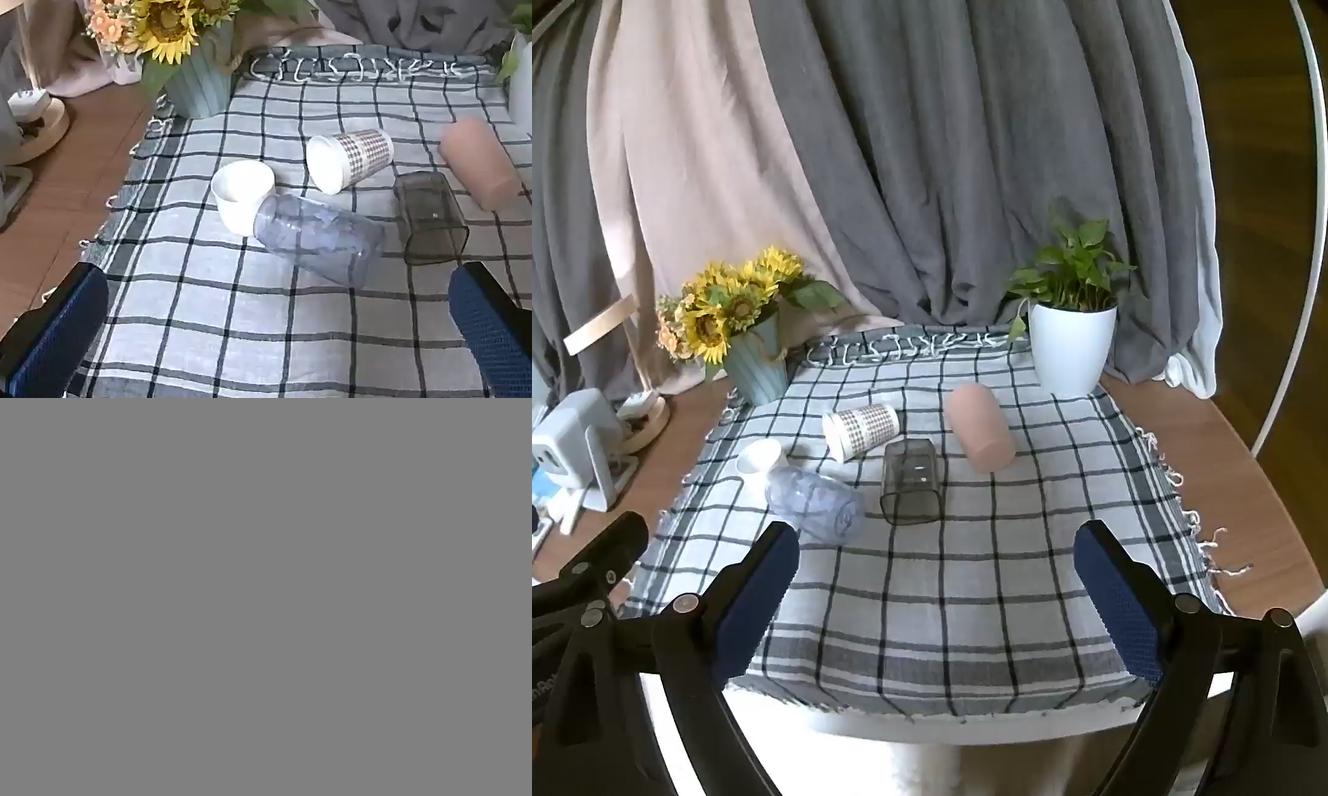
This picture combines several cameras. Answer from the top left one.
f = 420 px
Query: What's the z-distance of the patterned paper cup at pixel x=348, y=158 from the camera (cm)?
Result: 47.2 cm
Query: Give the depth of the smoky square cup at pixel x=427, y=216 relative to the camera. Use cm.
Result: 40.4 cm
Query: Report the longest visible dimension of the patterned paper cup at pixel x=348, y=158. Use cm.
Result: 10.8 cm
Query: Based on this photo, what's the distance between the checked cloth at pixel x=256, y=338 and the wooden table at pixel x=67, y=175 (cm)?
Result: 39.2 cm
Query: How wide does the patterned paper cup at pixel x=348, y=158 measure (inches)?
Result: 2.4 in
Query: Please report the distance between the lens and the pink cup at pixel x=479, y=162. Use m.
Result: 0.450 m
